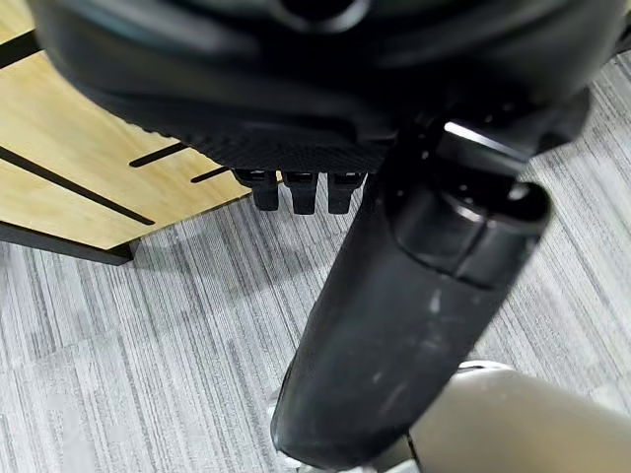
Range to the spot at pixel (609, 354)?
=> 58.6 centimetres from the camera.
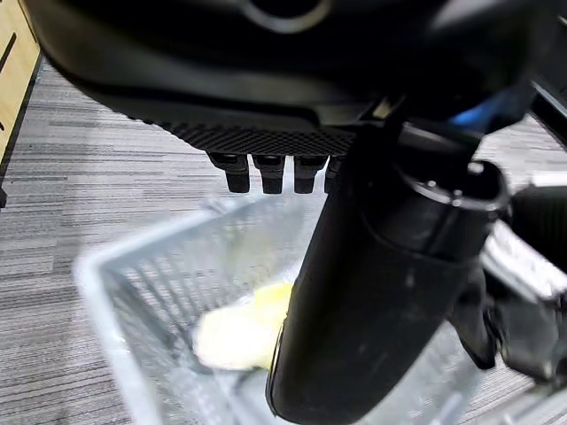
Range to the spot at pixel (319, 324)?
=> 6.6 centimetres from the camera.
